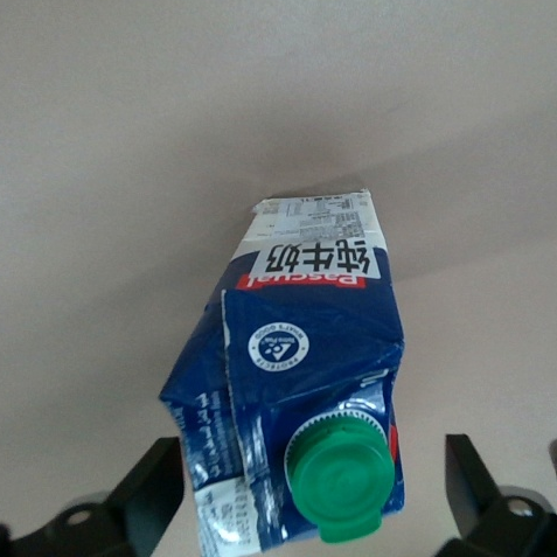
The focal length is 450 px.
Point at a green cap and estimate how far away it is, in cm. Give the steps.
Pixel: (339, 462)
Endpoints: (292, 493), (391, 460)
Apparent span = sqrt((391 - 292)^2 + (493 - 460)^2) = 104 px
Actual span: about 2.9 cm
Depth = focal length * actual span / apparent span = 450 * 2.9 / 104 = 12.5 cm
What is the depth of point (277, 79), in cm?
26.8
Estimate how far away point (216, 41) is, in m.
0.26
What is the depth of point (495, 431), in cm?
40.6
